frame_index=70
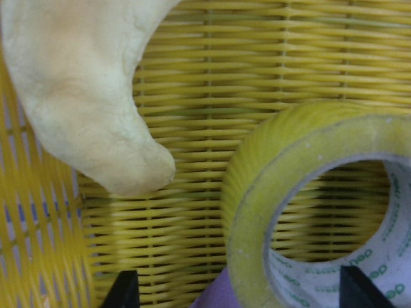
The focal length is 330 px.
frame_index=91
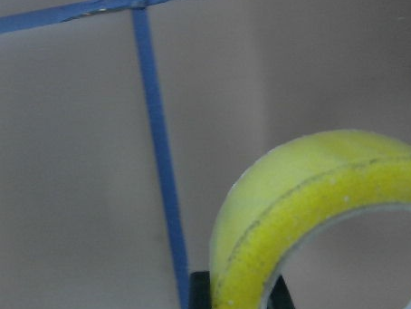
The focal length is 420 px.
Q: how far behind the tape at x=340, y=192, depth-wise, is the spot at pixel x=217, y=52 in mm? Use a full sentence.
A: From the camera, the spot at pixel x=217, y=52 is more distant than the tape at x=340, y=192 by 120 millimeters.
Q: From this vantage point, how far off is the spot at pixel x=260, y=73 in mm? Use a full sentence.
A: The picture puts the spot at pixel x=260, y=73 at a depth of 249 millimeters.
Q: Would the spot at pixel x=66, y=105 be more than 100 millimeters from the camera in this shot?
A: yep
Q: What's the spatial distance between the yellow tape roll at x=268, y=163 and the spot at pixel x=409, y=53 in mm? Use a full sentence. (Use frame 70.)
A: In the real scene, the yellow tape roll at x=268, y=163 and the spot at pixel x=409, y=53 are separated by 101 millimeters, point to point.
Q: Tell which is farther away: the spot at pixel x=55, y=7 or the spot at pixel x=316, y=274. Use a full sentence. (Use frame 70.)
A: Ranking the spot at pixel x=55, y=7 and the spot at pixel x=316, y=274 by depth, the farther comes out as the spot at pixel x=316, y=274.
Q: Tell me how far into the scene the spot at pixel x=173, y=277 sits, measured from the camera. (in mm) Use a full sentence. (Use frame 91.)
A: Looking through the camera, the spot at pixel x=173, y=277 is about 267 millimeters away.
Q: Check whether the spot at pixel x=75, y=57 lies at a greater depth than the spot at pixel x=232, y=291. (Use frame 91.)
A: yep
